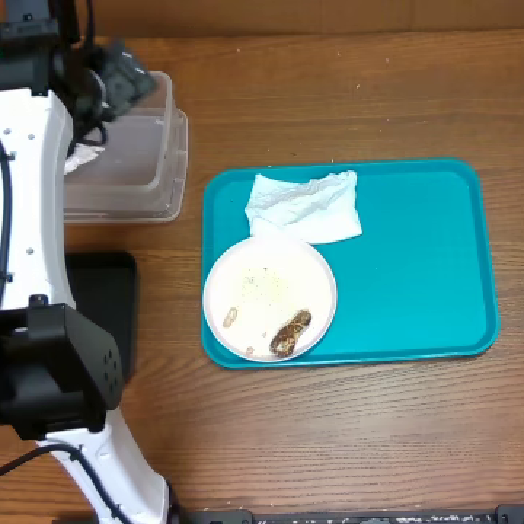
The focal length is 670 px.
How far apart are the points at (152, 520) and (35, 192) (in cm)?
34.8
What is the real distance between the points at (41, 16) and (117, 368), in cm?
31.2
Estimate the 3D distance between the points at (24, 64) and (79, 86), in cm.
5.2
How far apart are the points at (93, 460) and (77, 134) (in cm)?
34.5
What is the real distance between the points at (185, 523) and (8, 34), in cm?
51.4
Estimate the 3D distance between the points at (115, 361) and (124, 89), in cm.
31.7
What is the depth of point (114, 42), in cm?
72.7
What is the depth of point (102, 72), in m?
0.704
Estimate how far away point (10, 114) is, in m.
0.507
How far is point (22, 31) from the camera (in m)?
0.577
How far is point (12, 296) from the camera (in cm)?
45.8
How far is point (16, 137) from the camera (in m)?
0.501
